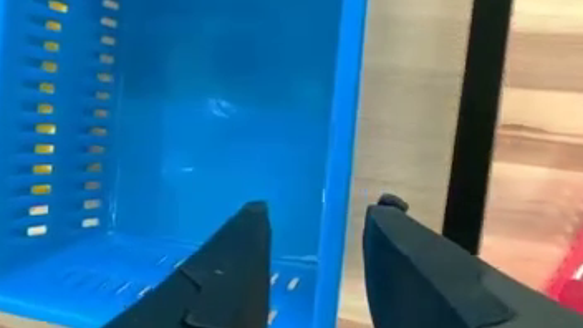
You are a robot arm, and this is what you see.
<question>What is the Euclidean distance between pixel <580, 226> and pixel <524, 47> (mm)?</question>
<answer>approx. 107 millimetres</answer>
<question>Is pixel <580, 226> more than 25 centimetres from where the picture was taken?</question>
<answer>yep</answer>
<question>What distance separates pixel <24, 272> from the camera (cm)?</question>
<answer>approx. 17.4 centimetres</answer>
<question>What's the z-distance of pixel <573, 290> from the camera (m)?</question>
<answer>approx. 0.315 metres</answer>
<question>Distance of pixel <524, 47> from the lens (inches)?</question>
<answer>approx. 12.6 inches</answer>
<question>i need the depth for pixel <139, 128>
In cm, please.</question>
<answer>approx. 20.6 centimetres</answer>
